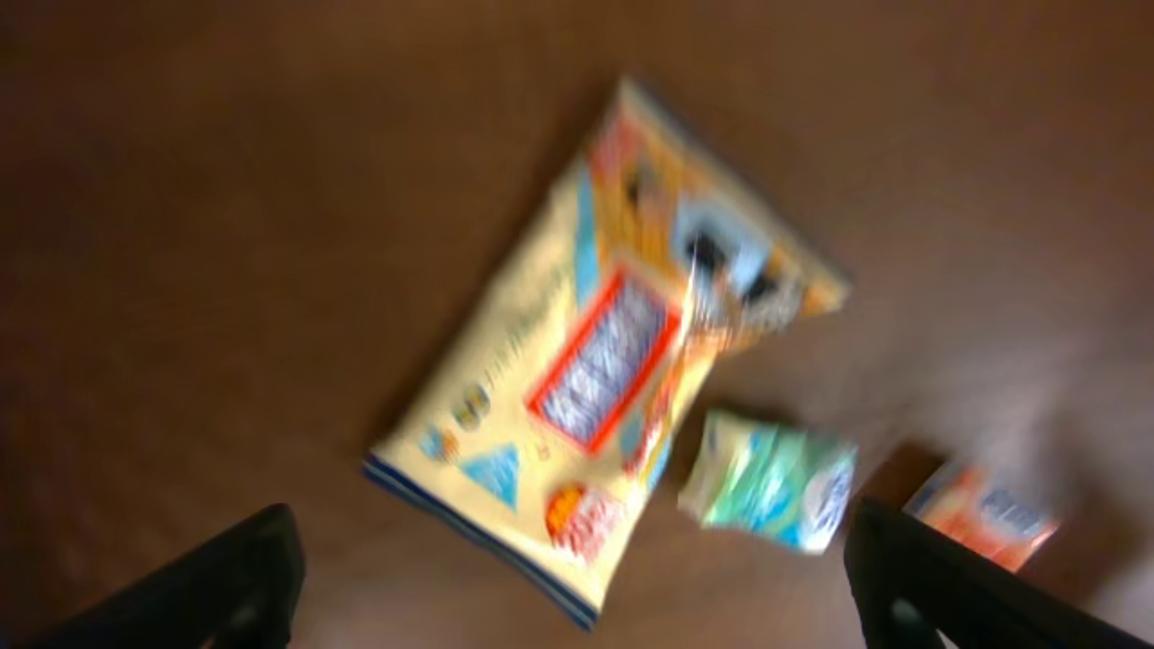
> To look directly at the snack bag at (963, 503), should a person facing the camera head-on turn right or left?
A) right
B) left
B
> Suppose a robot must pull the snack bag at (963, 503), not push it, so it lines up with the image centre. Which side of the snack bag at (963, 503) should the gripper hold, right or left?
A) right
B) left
B
